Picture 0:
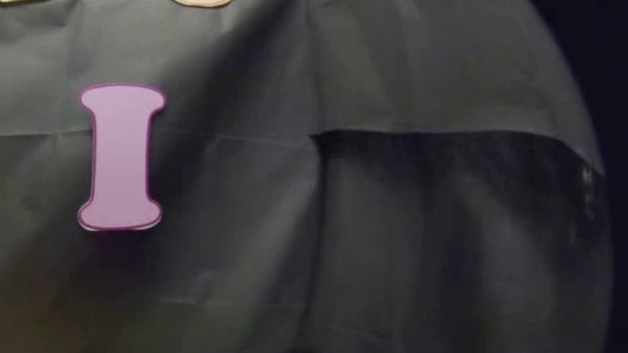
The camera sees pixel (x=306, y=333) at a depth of 32.8 inches.
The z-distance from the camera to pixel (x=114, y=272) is 23.1 inches.
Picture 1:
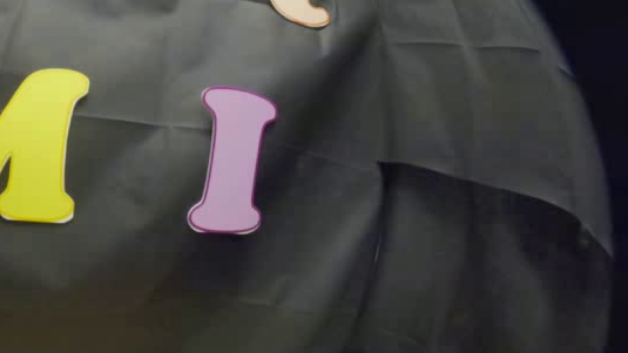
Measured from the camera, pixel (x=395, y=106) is 39.3 inches away.
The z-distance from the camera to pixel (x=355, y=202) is 36.6 inches.
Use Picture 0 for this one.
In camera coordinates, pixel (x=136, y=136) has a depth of 24.5 inches.
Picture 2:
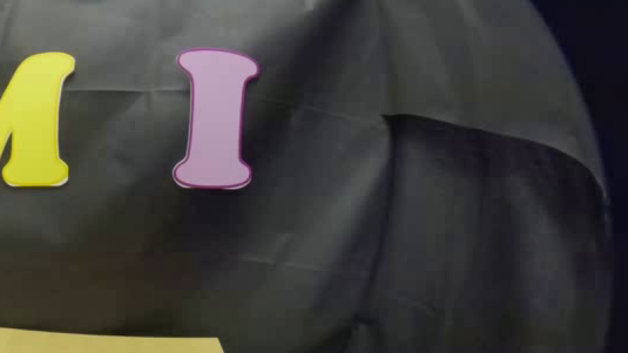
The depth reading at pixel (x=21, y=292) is 21.0 inches.
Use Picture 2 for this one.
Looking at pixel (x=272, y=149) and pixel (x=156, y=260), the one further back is pixel (x=272, y=149).
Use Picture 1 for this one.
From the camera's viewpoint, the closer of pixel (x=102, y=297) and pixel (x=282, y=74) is pixel (x=102, y=297).
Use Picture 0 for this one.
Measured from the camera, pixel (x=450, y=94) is 26.8 inches away.
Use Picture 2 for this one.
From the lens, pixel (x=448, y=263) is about 31.3 inches away.
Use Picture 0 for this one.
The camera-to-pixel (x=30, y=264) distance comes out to 19.3 inches.
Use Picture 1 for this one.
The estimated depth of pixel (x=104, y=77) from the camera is 22.5 inches.
